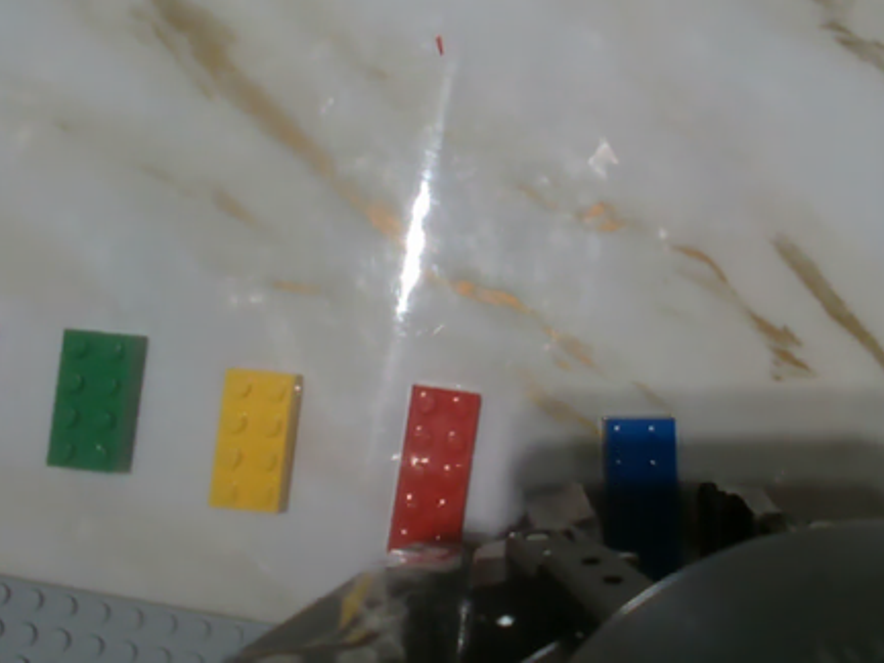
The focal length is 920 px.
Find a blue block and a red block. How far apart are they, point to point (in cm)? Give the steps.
Blue block: pixel (643, 496), depth ≈ 21.6 cm
Red block: pixel (443, 410), depth ≈ 21.9 cm
Gap across the image ≈ 5.1 cm
Depth gap = 21.9 - 21.6 = 0.3 cm
Straight-line distance = √(gap across the image² + depth gap²) = √(5.1² + 0.3²) = 5.1 cm
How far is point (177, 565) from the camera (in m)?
0.22
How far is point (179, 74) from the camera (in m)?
0.23
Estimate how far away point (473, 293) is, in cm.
22.5
